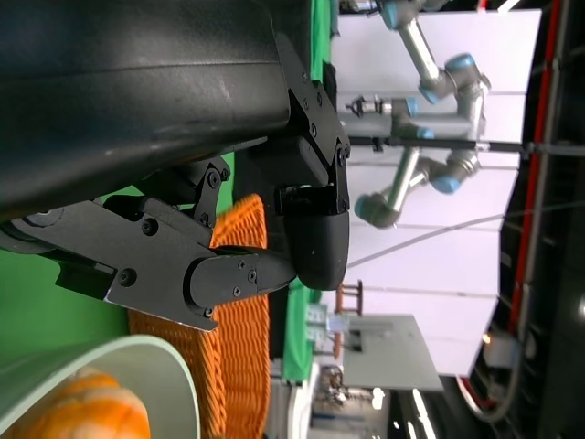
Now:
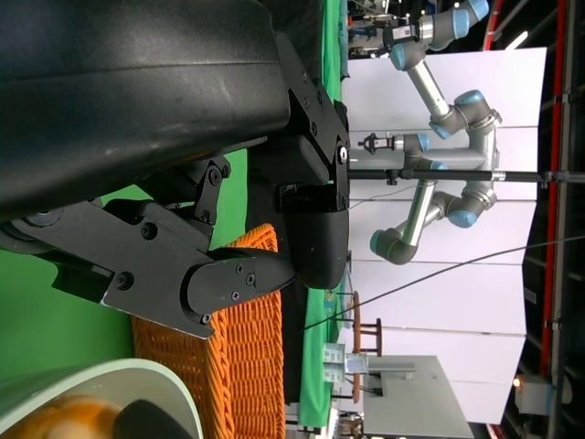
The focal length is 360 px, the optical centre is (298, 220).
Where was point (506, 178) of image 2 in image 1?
[490, 149]
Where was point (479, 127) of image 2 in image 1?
[468, 93]
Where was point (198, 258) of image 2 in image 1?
[200, 252]
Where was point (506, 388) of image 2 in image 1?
[476, 343]
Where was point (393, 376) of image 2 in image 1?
[372, 334]
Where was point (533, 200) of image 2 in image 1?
[515, 168]
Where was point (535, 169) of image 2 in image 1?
[518, 138]
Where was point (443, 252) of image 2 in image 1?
[425, 217]
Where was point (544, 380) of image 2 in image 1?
[511, 336]
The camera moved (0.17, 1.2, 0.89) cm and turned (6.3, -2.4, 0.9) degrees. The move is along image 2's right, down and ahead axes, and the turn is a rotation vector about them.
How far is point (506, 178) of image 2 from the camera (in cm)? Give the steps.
Same point in image 1: (490, 149)
Lens distortion: small
Corrected for the turn = (490, 149) rotated by (-6.3, 2.4, -0.9) degrees = (506, 185)
Shift in y = 185 − 178 = 7 px, too small to triangulate
Estimated depth ≈ 81.0 cm
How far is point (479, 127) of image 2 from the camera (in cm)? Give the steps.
Same point in image 1: (468, 93)
Lens distortion: small
Corrected for the turn = (468, 93) rotated by (-6.3, 2.4, -0.9) degrees = (479, 131)
Shift in y = 131 − 127 = 4 px, too small to triangulate
Estimated depth ≈ 159.6 cm
